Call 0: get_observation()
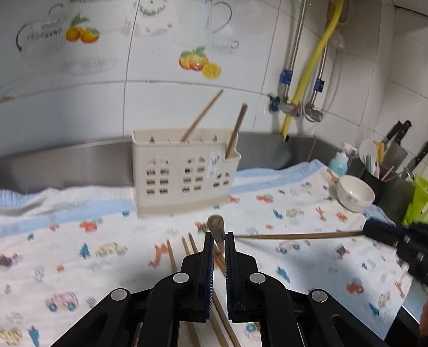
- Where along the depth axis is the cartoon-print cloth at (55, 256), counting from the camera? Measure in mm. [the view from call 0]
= 216
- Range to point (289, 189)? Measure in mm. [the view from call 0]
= 518
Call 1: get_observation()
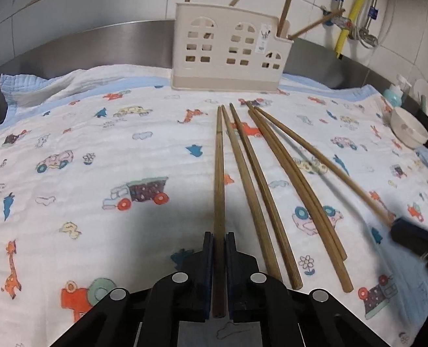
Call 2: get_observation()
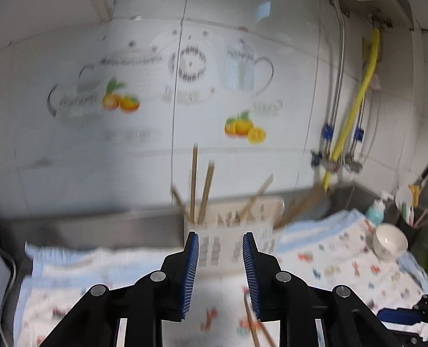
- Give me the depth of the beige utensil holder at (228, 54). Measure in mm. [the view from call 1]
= 266
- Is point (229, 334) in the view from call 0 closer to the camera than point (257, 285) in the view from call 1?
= no
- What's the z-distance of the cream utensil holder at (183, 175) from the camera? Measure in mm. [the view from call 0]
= 330
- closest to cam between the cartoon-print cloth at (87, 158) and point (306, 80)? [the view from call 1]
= cartoon-print cloth at (87, 158)
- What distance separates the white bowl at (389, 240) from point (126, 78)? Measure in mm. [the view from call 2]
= 785
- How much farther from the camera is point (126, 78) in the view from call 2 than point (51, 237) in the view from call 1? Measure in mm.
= 175
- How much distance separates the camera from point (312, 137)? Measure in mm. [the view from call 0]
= 662
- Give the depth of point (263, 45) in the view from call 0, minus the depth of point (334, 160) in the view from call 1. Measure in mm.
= 199
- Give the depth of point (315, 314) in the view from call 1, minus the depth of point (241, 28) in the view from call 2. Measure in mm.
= -261
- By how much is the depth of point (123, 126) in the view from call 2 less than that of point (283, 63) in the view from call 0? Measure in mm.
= 154
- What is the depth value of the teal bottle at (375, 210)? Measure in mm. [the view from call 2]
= 482
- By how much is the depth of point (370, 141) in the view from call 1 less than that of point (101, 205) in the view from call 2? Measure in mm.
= 68
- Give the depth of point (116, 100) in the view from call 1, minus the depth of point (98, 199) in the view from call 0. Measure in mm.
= -77
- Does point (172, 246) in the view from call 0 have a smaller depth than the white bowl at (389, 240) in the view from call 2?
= yes
